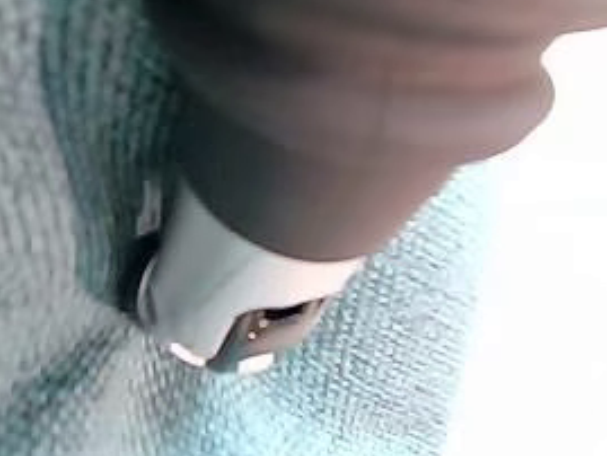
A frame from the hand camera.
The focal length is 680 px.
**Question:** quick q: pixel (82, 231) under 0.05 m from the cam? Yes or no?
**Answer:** No

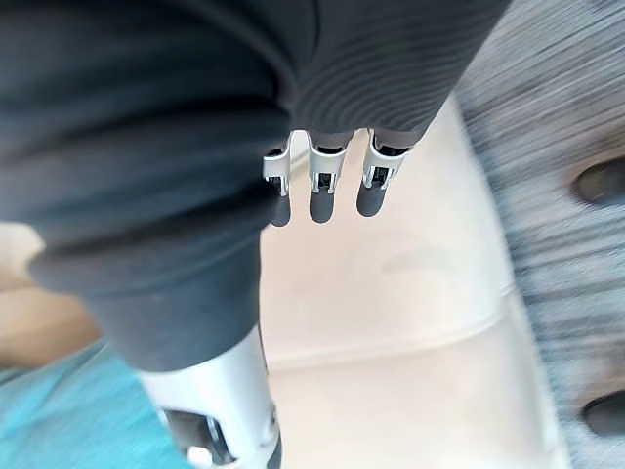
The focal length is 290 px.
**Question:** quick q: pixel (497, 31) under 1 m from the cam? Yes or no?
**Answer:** Yes

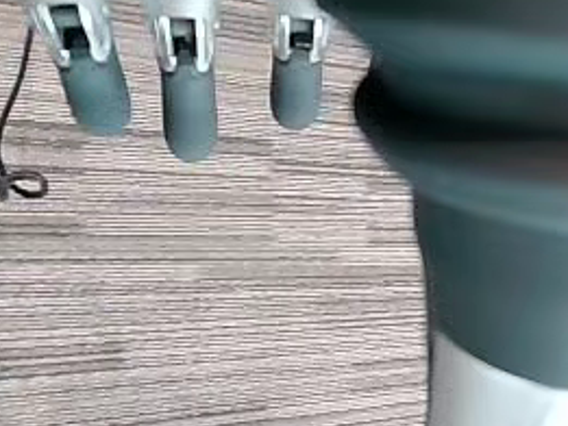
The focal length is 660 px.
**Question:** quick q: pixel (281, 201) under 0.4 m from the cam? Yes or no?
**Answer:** No

